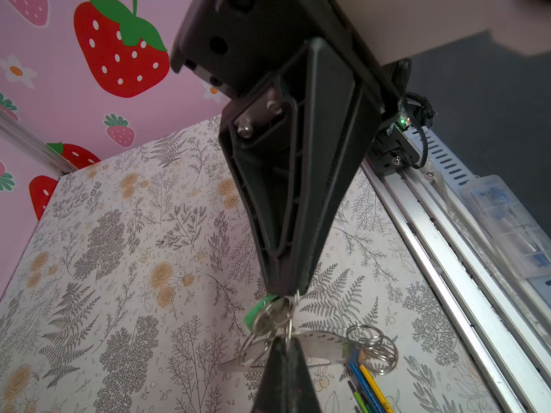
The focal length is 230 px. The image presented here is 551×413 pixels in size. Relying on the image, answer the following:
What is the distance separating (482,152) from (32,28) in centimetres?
83.7

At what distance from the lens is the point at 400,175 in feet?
1.200

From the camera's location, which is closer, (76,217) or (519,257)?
(519,257)

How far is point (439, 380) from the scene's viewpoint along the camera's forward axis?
218mm

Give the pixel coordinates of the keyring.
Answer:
(277,315)

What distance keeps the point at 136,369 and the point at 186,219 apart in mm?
224

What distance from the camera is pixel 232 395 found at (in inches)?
10.31

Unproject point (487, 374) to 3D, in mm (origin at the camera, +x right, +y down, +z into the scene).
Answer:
(210, 155, 210)

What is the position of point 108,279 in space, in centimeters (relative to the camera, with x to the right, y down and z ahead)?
(-28.7, 12.0, 41.1)

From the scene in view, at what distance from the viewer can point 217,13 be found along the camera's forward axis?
0.079 m

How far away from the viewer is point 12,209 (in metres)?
0.561

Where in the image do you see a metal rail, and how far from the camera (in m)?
(442, 250), 0.282 m

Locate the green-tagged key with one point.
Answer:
[253,314]

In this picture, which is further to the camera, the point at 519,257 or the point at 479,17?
the point at 519,257

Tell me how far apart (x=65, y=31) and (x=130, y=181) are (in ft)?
0.954

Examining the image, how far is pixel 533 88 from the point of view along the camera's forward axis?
378 millimetres

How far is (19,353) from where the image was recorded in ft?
1.245

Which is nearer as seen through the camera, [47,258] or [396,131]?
[396,131]

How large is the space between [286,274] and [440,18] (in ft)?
0.317

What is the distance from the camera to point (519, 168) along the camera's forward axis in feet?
1.020
